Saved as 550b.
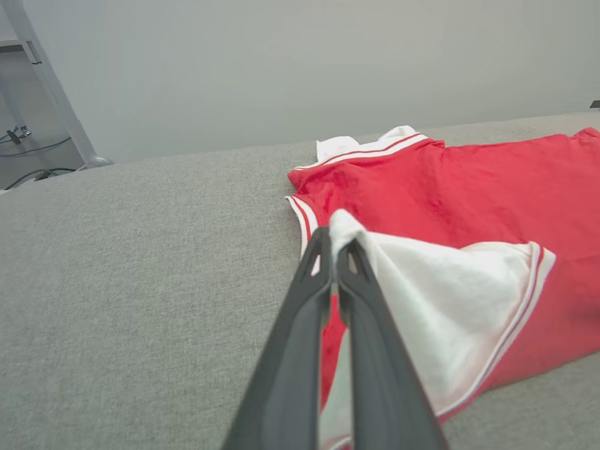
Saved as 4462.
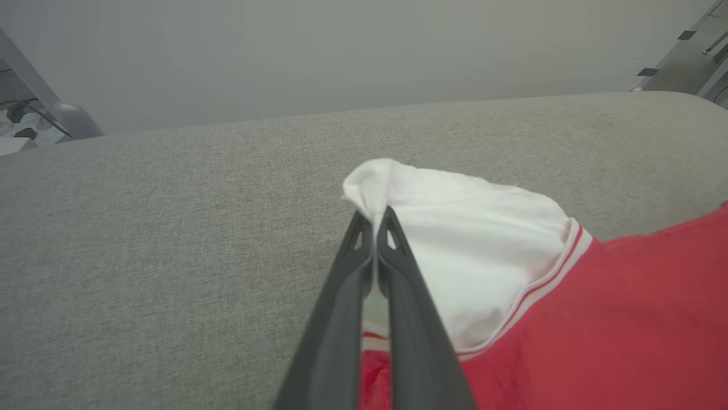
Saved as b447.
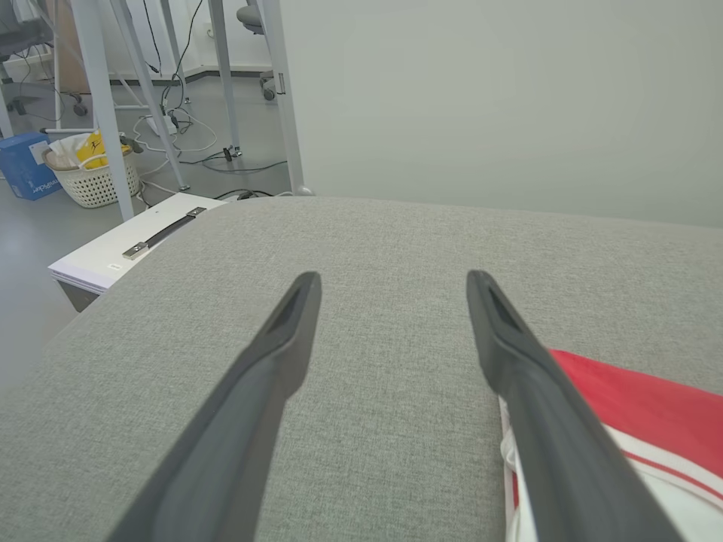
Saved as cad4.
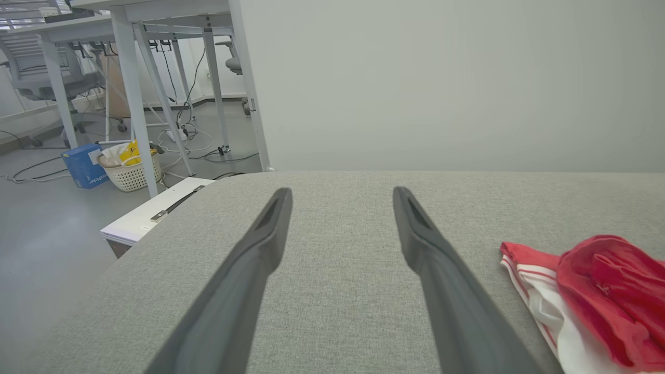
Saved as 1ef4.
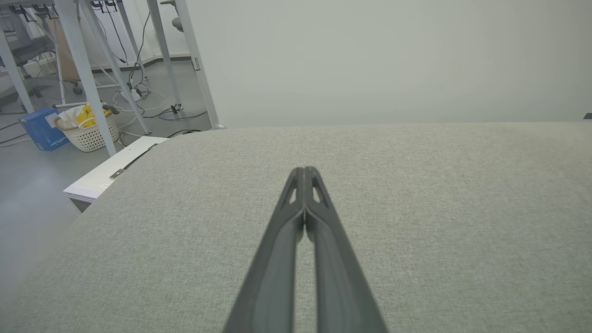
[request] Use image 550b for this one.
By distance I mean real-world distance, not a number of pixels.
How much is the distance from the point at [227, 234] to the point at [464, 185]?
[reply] 23.6 centimetres.
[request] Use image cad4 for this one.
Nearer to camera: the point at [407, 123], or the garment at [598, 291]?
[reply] The garment at [598, 291].
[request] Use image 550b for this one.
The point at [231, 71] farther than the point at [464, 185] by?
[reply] 24.1 centimetres.
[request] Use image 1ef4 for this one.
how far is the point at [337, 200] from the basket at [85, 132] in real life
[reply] 146.4 centimetres.
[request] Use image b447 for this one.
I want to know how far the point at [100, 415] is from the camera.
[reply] 24.0 centimetres.
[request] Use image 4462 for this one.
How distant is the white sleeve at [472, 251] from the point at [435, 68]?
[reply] 44.5 centimetres.
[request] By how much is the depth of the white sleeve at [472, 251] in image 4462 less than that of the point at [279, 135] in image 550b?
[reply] 50.4 centimetres.
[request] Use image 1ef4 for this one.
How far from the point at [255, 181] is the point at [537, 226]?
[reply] 33.7 centimetres.
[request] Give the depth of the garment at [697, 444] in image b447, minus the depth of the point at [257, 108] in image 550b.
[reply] -41.7 centimetres.
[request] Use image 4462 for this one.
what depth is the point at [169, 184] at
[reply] 19.9 centimetres.
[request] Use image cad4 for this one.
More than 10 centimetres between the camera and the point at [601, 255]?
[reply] Yes.
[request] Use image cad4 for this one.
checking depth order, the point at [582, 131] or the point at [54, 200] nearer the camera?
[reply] The point at [582, 131].
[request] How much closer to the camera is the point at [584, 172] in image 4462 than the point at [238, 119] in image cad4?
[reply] 214.5 centimetres.
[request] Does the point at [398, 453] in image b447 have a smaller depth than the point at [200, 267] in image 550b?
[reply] Yes.
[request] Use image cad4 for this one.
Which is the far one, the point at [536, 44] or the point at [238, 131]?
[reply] The point at [238, 131].
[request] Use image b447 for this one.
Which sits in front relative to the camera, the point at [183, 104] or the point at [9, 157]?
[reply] The point at [9, 157].
